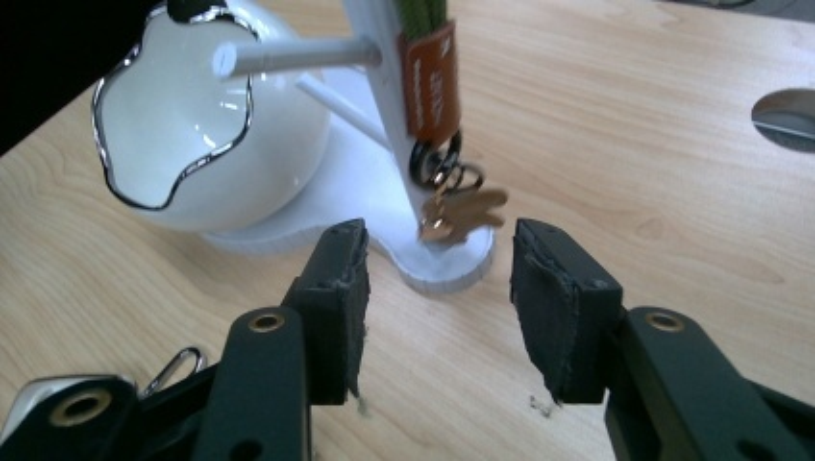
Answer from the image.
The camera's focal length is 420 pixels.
1. width of the brown tag at x=429, y=56, in millimeters? Answer in a sentence.
The real-world width of the brown tag at x=429, y=56 is close to 17 mm.
